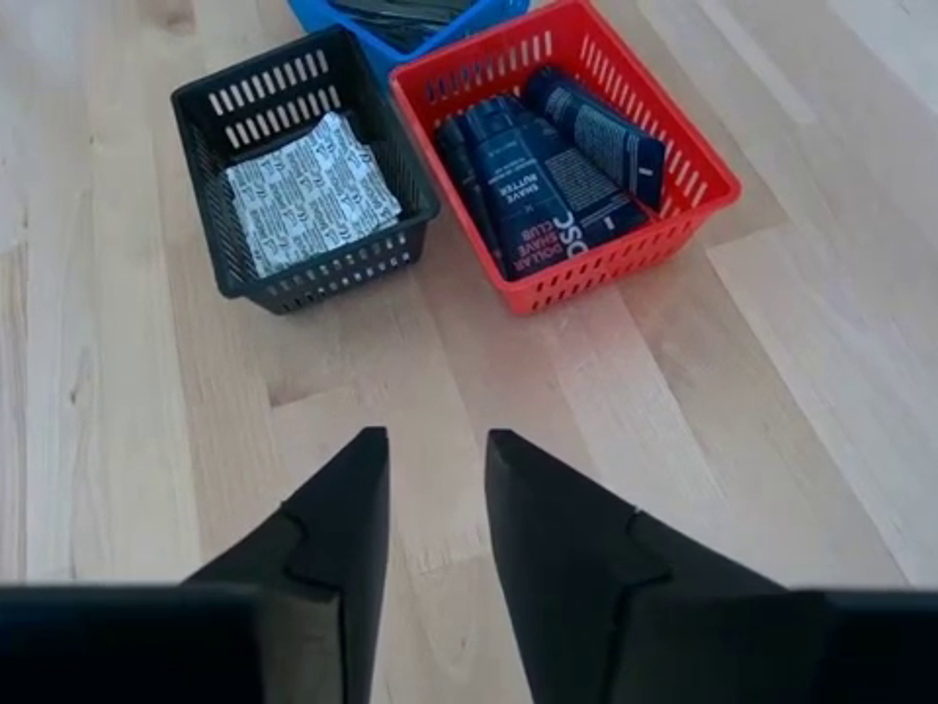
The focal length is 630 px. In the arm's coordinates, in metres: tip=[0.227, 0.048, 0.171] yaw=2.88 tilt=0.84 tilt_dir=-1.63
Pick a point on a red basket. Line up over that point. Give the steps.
Red basket: at (563, 36)
Spot straight below the gripper: (502, 581)
Offset right in the picture ~ 0.057 m
Offset up in the picture ~ 0.275 m
Picture right, in the arm's axes = (cos(yaw), sin(yaw)) = (cos(2.88), sin(2.88)) = (-0.966, 0.259)
Picture up, in the arm's axes = (-sin(yaw), cos(yaw)) = (-0.259, -0.966)
Move = offset right * picture right + offset up * picture up = 0.057 * (-0.966, 0.259) + 0.275 * (-0.259, -0.966) = (-0.126, -0.251) m
Target = tip + move = (0.227, 0.048) + (-0.126, -0.251) = (0.101, -0.203) m
Length of the move = sqrt((-0.126)**2 + (-0.251)**2) = 0.281 m
Lined up before moving (within 0.02 m)? 0.281 >= 0.02, so no
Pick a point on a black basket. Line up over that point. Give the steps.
Black basket: at (258, 104)
Spot straight below the gripper: (502, 581)
Offset right in the picture ~ -0.123 m
Offset up in the picture ~ 0.274 m
Picture right, in the arm's axes = (cos(yaw), sin(yaw)) = (cos(2.88), sin(2.88)) = (-0.966, 0.259)
Picture up, in the arm's axes = (-sin(yaw), cos(yaw)) = (-0.259, -0.966)
Move = offset right * picture right + offset up * picture up = -0.123 * (-0.966, 0.259) + 0.274 * (-0.259, -0.966) = (0.048, -0.297) m
Target = tip + move = (0.227, 0.048) + (0.048, -0.297) = (0.275, -0.249) m
Length of the move = sqrt(0.048**2 + (-0.297)**2) = 0.301 m
Lined up before moving (within 0.02 m)? 0.301 >= 0.02, so no
